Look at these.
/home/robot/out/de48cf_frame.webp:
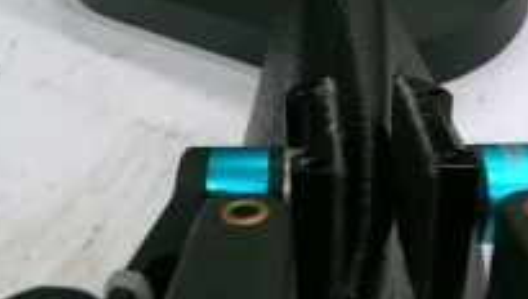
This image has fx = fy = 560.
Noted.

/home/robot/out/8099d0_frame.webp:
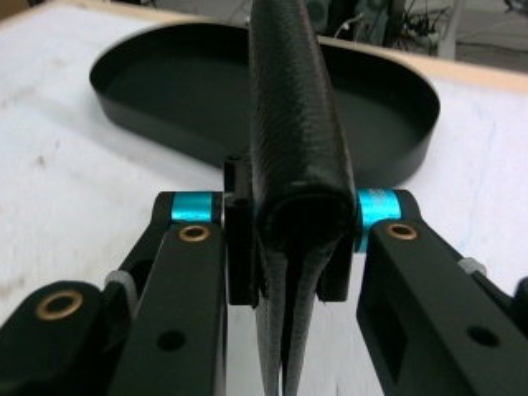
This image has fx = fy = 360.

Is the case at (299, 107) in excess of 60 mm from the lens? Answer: Yes.
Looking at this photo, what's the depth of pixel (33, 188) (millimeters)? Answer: Approximately 252 mm.
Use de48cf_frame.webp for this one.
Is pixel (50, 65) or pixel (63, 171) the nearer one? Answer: Pixel (63, 171).
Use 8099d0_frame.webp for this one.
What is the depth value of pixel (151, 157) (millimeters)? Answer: Approximately 268 mm.
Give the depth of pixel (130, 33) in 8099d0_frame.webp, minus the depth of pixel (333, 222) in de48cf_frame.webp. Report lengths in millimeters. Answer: 346 mm.
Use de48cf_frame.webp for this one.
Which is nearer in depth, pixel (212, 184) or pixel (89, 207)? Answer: Pixel (212, 184).
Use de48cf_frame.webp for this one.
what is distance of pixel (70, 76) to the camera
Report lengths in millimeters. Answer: Approximately 311 mm.
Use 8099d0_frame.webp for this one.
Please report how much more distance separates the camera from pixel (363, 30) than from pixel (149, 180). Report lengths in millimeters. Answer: Approximately 1276 mm.
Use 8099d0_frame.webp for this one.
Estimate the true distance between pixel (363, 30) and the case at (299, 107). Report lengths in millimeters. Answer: Approximately 1662 mm.
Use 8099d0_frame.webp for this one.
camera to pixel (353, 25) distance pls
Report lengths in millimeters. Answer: Approximately 1497 mm.
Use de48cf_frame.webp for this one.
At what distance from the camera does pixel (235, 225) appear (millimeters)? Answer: Approximately 74 mm.
